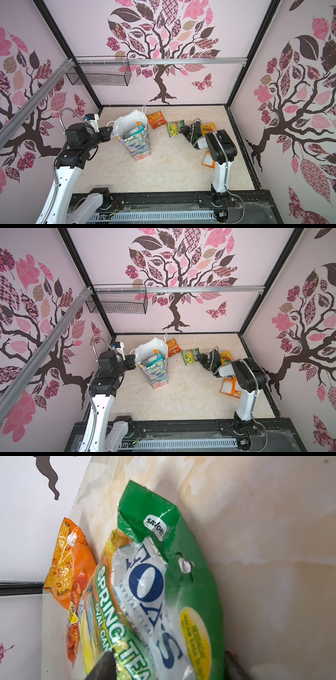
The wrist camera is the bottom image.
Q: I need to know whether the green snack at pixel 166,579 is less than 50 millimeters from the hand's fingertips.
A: yes
